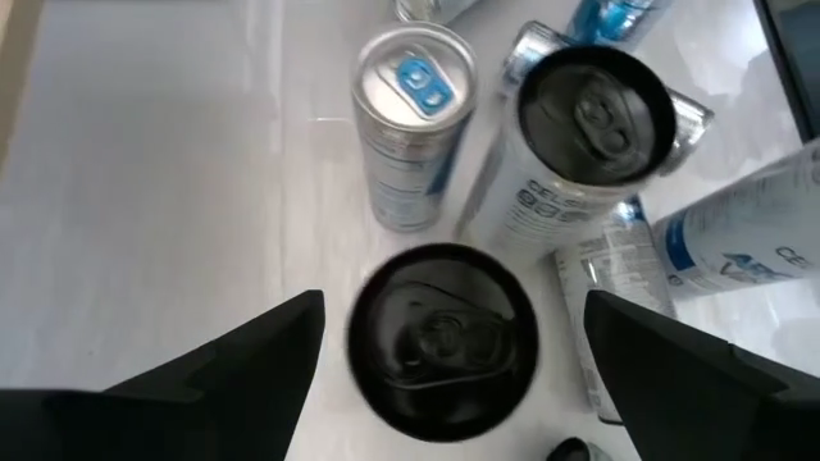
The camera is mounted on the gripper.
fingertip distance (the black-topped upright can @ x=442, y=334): 1.2 centimeters
